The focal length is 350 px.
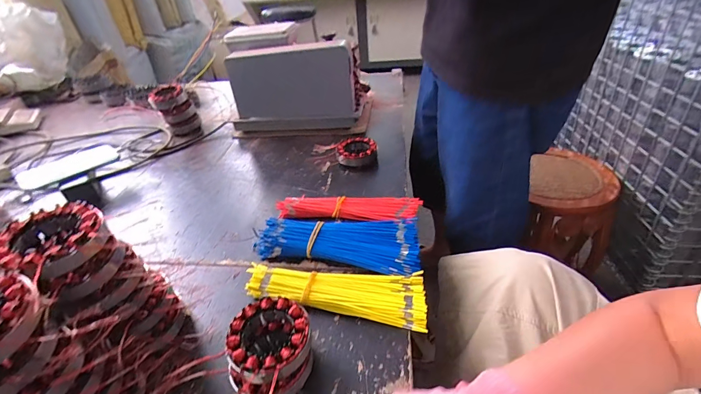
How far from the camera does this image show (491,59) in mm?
514

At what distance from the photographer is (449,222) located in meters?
0.665

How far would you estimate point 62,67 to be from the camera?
141.5 cm

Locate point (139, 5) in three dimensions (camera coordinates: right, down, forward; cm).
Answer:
(-117.0, -106.2, 195.6)

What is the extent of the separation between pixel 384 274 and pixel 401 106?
627mm

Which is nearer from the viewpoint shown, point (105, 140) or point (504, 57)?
point (504, 57)

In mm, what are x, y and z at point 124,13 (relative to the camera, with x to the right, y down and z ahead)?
(-1188, -964, 1851)

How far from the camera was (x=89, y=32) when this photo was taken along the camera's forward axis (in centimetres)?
158.1

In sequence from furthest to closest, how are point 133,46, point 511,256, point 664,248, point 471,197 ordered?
point 133,46
point 664,248
point 471,197
point 511,256

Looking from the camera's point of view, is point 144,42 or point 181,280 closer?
point 181,280

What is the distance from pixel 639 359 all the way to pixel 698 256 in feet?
2.511

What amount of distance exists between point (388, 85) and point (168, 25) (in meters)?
1.771

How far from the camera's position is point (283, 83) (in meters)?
0.931

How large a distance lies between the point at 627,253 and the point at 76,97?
6.100 feet

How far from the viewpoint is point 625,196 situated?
2.933ft

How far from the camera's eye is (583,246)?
42.00 inches

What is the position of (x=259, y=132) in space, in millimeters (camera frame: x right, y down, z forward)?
(-235, -168, 909)

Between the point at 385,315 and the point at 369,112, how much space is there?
0.642 metres

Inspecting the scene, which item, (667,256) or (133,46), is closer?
(667,256)

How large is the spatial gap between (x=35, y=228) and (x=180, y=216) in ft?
1.027

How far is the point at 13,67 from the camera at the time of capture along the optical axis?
1.181 meters

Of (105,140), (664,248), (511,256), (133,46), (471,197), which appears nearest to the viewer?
(511,256)

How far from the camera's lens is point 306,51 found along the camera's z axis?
803mm
